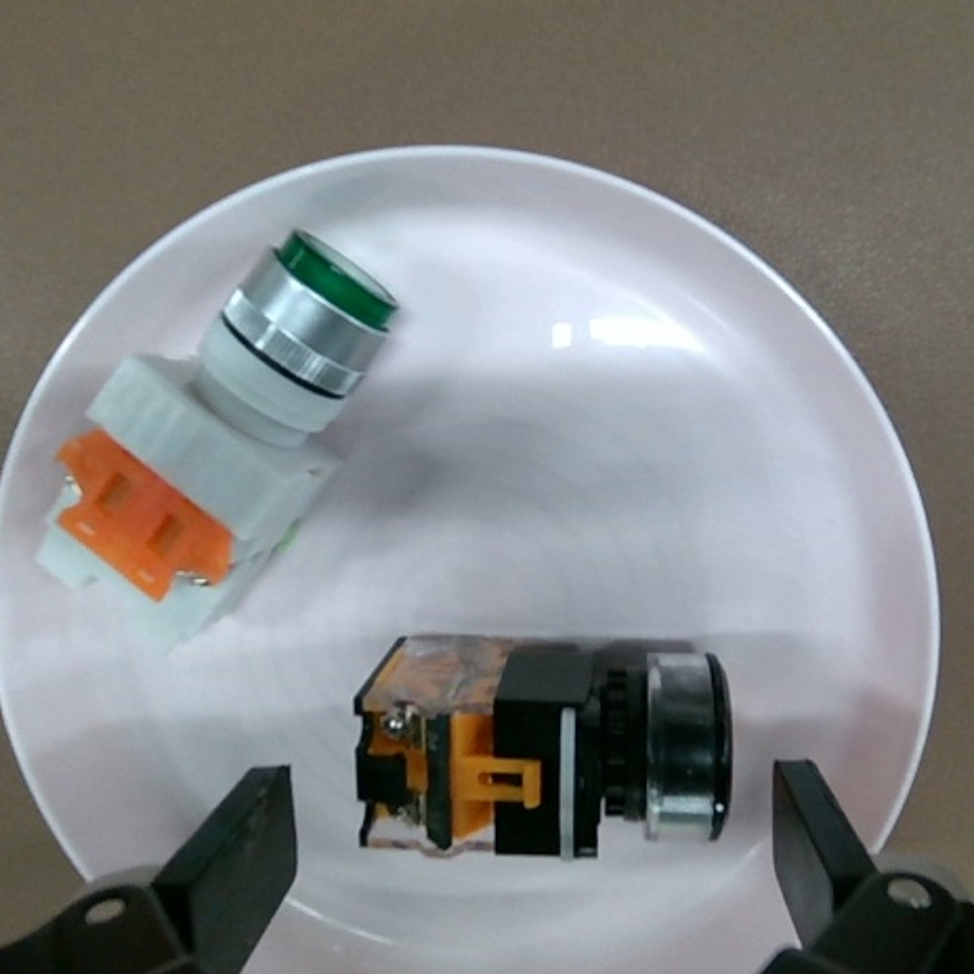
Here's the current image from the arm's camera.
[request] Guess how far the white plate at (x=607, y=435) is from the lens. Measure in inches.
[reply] 6.4 inches
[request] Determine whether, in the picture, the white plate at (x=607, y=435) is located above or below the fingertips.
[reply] Above
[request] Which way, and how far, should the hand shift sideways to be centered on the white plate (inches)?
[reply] Right 0.6 inches
